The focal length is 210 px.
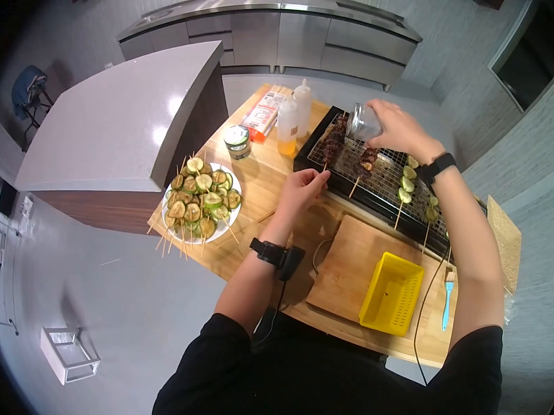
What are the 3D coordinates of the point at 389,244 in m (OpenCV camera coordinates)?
(0.268, 0.087, 0.452)

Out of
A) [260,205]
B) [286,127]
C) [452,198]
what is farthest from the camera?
[260,205]

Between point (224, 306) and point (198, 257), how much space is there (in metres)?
0.146

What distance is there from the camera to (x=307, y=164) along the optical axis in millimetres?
479

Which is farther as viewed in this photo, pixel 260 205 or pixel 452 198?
pixel 260 205

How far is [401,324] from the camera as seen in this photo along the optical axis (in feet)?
1.141

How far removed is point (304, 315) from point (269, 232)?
0.197m

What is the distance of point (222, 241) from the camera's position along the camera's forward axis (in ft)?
1.561

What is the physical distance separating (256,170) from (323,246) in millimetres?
255

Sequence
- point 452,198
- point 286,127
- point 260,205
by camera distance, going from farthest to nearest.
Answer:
point 260,205 → point 286,127 → point 452,198

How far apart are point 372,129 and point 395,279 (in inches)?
13.56

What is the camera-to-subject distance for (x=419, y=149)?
294 mm

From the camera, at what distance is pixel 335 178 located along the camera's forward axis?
0.513 m

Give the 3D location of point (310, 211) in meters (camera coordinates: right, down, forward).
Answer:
(0.079, 0.010, 0.501)

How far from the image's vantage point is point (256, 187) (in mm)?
524

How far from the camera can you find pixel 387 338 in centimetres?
37.4

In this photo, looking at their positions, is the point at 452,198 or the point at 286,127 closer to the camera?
the point at 452,198

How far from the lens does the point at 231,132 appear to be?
1.926 feet

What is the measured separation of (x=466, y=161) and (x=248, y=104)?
2011 millimetres

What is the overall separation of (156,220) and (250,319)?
1.144 ft

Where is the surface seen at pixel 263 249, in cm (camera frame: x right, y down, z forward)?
(-2.5, 7.8, 39.0)

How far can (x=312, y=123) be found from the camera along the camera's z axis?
0.613 meters
